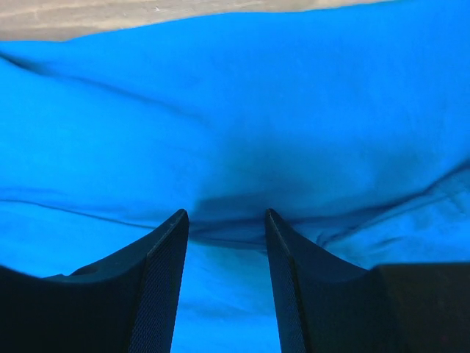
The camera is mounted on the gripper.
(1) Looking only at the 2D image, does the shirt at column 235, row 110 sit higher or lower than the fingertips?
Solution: higher
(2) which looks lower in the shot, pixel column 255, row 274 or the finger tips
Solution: pixel column 255, row 274
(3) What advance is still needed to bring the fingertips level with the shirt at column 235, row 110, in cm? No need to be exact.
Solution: 3cm
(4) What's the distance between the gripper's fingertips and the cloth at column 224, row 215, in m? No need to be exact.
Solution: 0.01m
